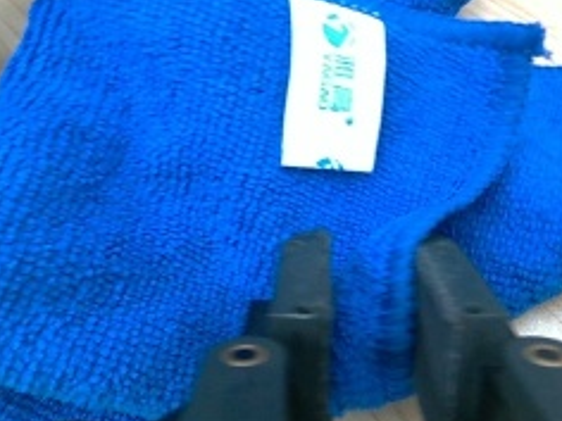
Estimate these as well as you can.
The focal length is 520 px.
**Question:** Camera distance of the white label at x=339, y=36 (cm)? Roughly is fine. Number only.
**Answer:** 10

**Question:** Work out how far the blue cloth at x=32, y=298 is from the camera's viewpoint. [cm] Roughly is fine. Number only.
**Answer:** 8

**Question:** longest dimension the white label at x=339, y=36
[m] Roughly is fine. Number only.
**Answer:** 0.03

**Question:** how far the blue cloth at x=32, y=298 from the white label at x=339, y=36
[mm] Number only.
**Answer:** 69

